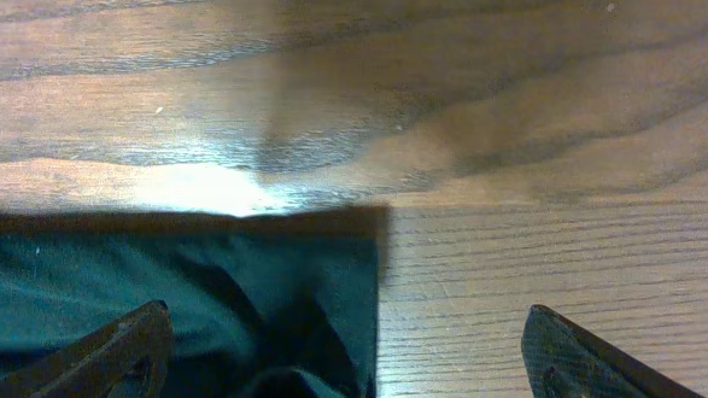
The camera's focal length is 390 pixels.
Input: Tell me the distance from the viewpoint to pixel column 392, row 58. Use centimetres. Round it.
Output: 12 centimetres
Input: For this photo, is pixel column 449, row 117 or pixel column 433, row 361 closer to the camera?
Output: Pixel column 449, row 117
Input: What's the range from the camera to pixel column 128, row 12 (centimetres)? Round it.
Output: 11 centimetres
